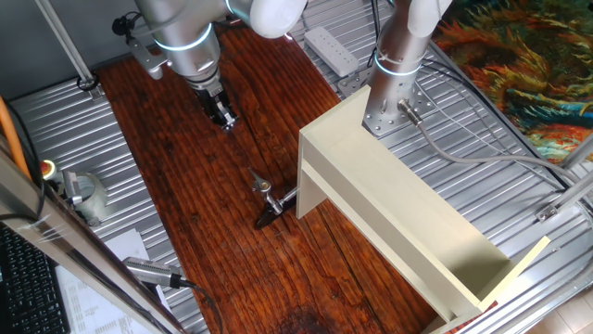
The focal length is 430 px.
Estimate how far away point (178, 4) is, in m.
0.630
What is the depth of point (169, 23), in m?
0.653
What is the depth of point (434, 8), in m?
0.930
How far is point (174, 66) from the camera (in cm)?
75.3
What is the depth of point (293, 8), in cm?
64.5
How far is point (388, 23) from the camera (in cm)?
102.4
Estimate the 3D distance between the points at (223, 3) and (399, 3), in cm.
45.3
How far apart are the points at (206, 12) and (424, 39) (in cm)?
55.8
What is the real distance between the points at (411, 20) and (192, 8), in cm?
51.8
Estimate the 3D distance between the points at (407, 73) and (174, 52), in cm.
62.9
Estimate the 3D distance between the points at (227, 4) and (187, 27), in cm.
7.3
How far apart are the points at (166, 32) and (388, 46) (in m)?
0.584
